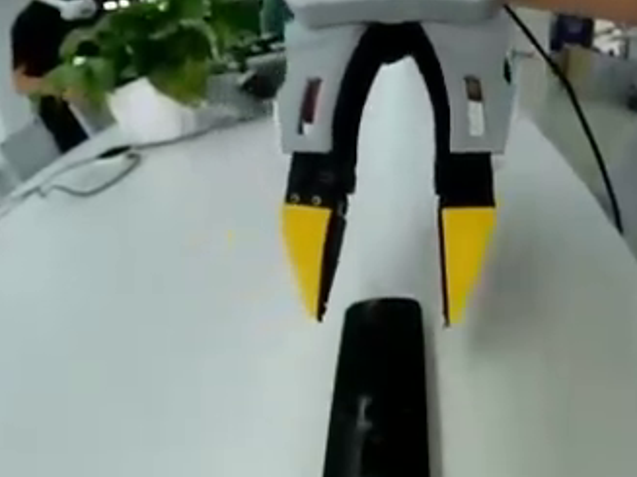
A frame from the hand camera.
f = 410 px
Query: Which one is more in the foreground, the surface at (353, 456) or the surface at (236, 366)?
Result: the surface at (353, 456)
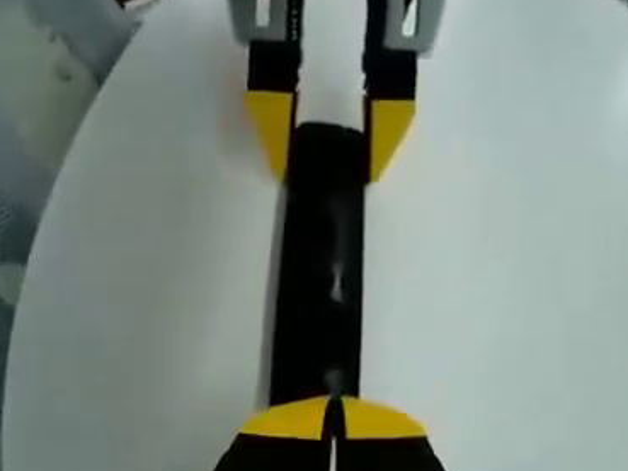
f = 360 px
Query: Which one is more in the foreground, the surface at (51, 135) or the surface at (519, 187)?
Result: the surface at (519, 187)
